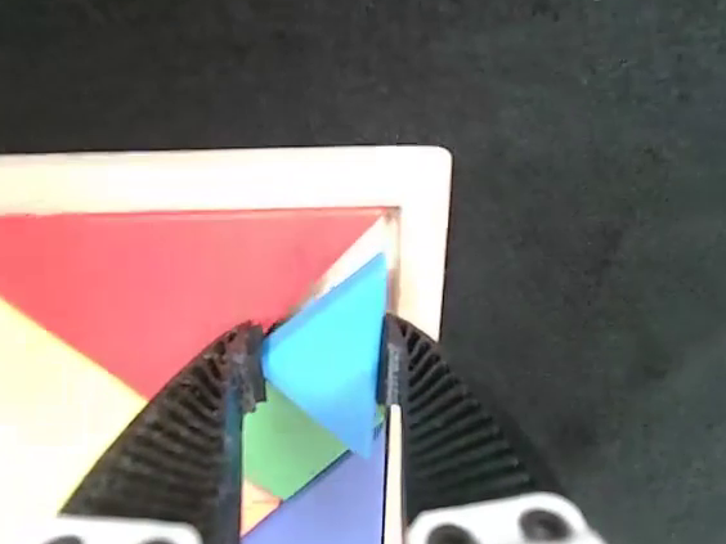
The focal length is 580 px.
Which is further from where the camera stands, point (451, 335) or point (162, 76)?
point (451, 335)

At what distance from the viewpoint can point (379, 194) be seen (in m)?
0.134

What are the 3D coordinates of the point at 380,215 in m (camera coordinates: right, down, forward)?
(0.004, -0.013, 0.136)

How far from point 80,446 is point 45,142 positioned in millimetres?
83

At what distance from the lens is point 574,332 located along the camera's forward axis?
0.158 metres

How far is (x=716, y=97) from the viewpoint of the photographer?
0.448 feet

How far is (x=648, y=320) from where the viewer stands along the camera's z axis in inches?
6.28

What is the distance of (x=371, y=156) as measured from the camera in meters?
0.131

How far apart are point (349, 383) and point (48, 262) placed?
7.4 cm

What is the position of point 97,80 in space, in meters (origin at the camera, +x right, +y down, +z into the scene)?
(-0.055, -0.040, 0.119)

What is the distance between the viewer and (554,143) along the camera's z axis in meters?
0.136

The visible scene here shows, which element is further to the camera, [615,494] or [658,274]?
[615,494]

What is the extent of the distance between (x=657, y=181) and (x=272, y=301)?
0.098m

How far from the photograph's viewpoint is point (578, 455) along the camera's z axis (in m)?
0.177

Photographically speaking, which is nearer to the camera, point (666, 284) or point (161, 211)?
point (161, 211)

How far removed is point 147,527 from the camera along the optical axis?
7.7cm

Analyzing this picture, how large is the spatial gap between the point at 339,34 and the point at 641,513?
0.171m

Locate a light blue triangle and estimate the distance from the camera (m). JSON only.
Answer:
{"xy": [331, 377], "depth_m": 0.131}
